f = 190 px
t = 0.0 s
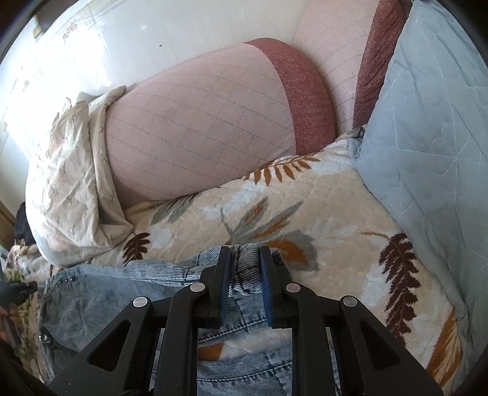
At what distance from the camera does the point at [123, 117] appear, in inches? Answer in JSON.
{"answer_in": 10.6}
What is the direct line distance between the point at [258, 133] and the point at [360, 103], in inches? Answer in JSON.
{"answer_in": 8.1}
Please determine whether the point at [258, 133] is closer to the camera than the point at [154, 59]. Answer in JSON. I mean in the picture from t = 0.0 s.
{"answer": true}
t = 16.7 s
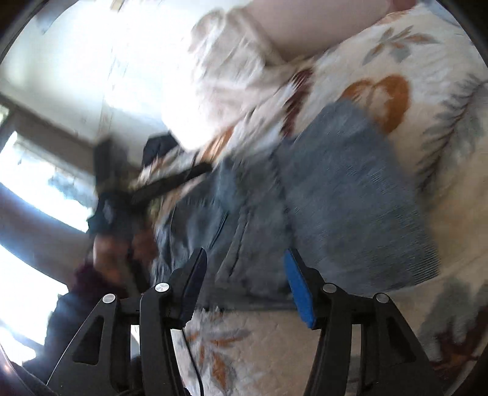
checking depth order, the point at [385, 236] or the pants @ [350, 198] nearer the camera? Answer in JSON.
{"answer": "point at [385, 236]"}
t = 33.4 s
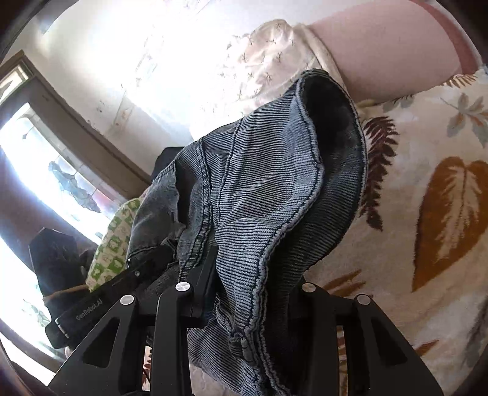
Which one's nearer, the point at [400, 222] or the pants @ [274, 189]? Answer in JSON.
{"answer": "pants @ [274, 189]"}
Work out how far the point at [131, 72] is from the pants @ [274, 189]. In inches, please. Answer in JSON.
{"answer_in": 40.5}
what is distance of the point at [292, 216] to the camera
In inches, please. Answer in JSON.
{"answer_in": 2.7}
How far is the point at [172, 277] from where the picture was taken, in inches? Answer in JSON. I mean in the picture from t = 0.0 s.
{"answer_in": 5.4}
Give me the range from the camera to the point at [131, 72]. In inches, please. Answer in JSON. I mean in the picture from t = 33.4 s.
{"answer_in": 25.3}
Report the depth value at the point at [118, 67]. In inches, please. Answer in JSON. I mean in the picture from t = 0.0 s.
{"answer_in": 13.5}
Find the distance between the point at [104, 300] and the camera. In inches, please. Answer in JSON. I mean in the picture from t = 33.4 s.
{"answer_in": 3.8}
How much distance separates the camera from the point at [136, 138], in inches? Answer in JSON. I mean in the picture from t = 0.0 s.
{"answer_in": 10.7}
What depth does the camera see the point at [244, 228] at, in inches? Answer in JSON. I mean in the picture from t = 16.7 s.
{"answer_in": 8.8}
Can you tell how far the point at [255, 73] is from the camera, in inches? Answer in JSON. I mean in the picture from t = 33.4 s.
{"answer_in": 12.3}
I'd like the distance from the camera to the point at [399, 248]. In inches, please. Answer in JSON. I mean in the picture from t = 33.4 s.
{"answer_in": 5.2}
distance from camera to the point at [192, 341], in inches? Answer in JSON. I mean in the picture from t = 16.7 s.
{"answer_in": 8.7}
